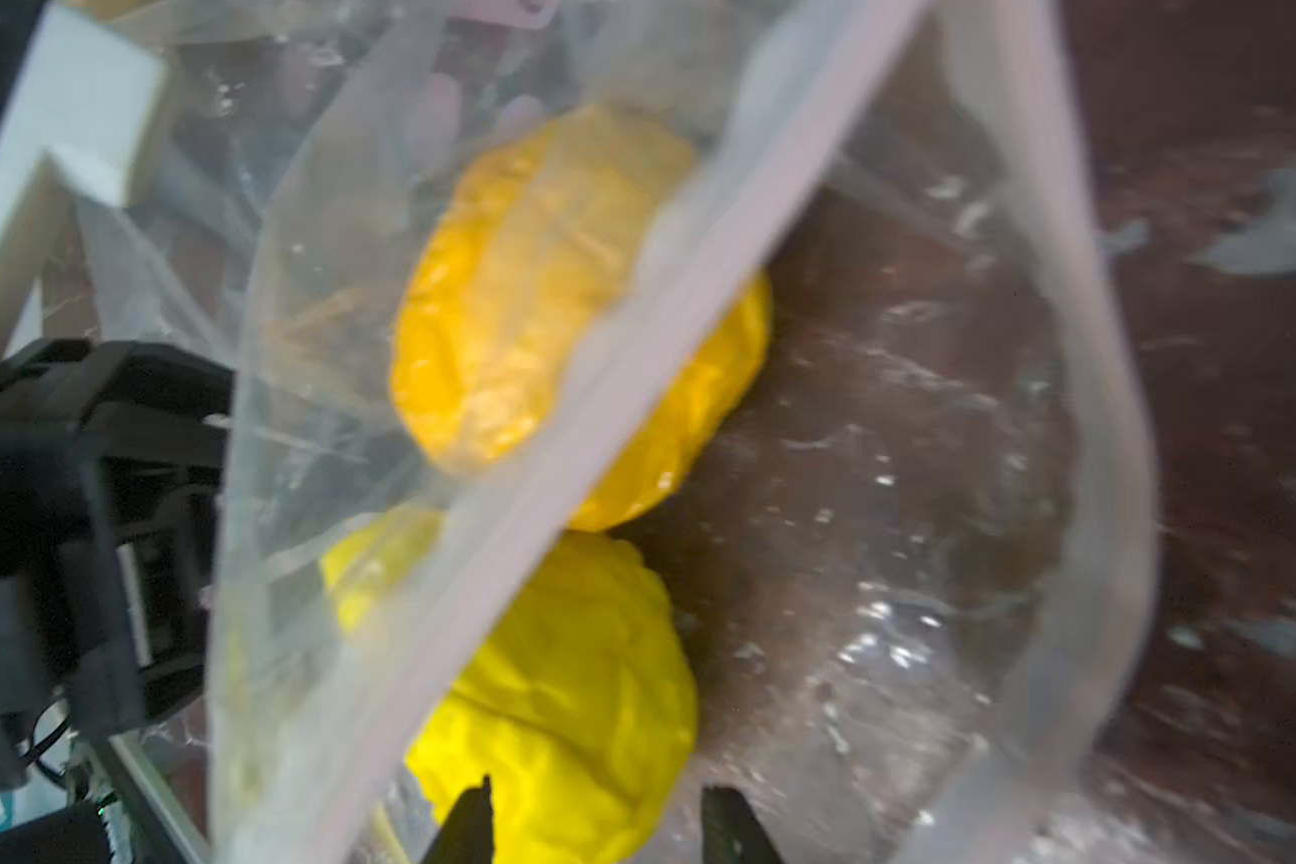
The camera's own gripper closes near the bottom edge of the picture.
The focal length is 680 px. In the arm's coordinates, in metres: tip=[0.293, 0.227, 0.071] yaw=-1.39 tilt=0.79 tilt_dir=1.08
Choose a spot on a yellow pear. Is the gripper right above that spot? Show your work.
Yellow pear: at (563, 711)
Where the gripper would land: (778, 693)
Gap right in the picture ≈ -0.023 m
Gap up in the picture ≈ 0.003 m
Picture right, in the arm's axes = (cos(yaw), sin(yaw)) = (cos(-1.39), sin(-1.39)) = (0.180, -0.984)
Picture up, in the arm's axes = (-sin(yaw), cos(yaw)) = (0.984, 0.180)
Move = gap right × picture right + gap up × picture up = -0.023 × (0.180, -0.984) + 0.003 × (0.984, 0.180) = (-0.001, 0.023) m
Goal = tip + move = (0.293, 0.227) + (-0.001, 0.023) = (0.292, 0.250) m
Distance to move = √((-0.001)² + 0.023²) = 0.023 m
Lined up (within 0.02 m)? 0.023 ≥ 0.02, so no
